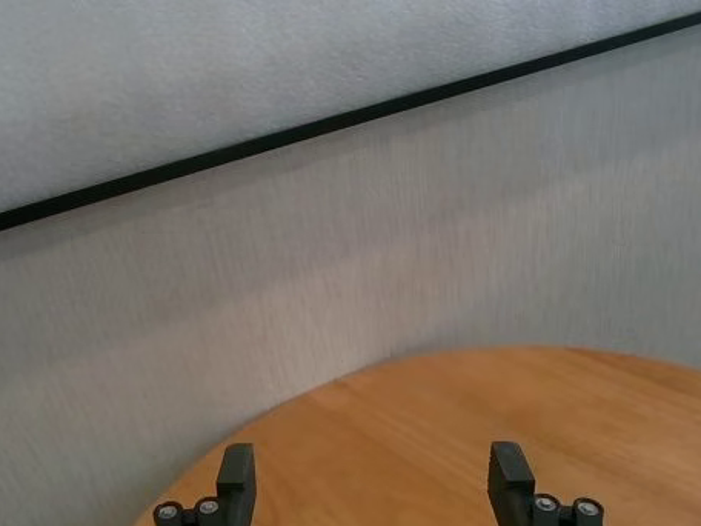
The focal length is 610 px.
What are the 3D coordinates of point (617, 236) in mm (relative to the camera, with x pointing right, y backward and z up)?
(299, -685, 30)

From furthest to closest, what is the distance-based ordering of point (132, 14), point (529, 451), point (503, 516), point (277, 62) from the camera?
1. point (529, 451)
2. point (277, 62)
3. point (132, 14)
4. point (503, 516)

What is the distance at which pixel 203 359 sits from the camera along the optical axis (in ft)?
1.646

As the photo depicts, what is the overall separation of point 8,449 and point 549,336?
0.554 meters

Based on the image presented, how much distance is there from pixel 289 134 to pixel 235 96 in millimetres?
46

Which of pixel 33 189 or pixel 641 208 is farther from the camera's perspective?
pixel 641 208

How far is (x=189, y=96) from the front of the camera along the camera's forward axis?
1.333ft

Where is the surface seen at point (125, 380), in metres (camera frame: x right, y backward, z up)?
(-0.181, -0.476, -0.095)

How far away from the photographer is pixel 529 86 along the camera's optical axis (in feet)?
1.820

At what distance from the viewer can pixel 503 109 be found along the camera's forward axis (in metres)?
0.551

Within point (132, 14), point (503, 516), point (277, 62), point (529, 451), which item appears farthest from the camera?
point (529, 451)

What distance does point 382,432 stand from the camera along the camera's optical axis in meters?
0.500

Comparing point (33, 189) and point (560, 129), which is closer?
point (33, 189)

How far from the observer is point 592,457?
44.1cm

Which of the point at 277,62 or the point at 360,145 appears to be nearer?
the point at 277,62

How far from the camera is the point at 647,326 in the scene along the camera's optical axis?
2.547 ft

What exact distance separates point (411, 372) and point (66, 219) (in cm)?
32.3

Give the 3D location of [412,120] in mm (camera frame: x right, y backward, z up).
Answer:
(52, -514, 119)

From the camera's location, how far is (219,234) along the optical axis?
470 millimetres

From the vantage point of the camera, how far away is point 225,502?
0.144 m

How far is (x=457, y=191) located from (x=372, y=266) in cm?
10.5

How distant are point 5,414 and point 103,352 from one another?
0.084 m

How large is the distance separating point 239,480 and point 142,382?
36.5cm
